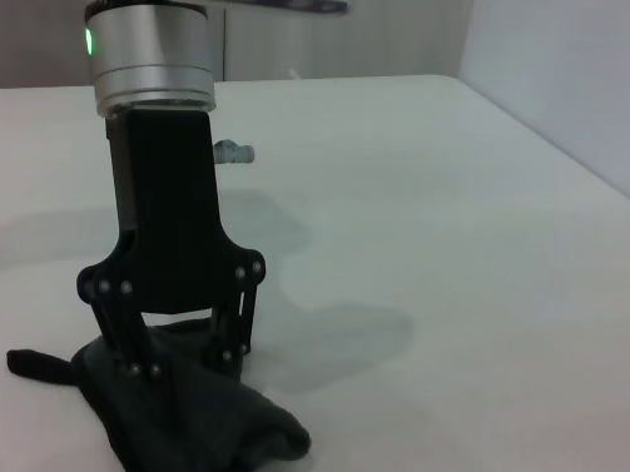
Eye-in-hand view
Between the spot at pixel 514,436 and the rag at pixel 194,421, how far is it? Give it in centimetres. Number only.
16.4
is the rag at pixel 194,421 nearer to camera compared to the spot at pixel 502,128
yes
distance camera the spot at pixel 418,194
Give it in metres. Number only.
0.602
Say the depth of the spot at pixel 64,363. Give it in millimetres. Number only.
396
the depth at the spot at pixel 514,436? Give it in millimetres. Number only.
389
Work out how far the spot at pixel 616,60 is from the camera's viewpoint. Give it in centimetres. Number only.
63.2
